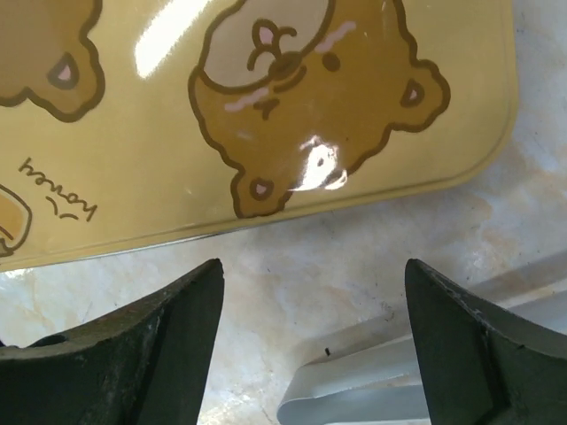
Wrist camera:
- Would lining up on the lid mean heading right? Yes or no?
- no
